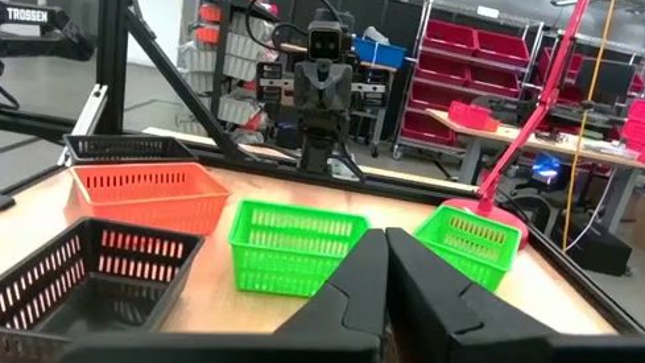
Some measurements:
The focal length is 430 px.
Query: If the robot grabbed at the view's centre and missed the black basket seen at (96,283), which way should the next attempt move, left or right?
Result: Left
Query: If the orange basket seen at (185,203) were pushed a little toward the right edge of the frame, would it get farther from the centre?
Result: No
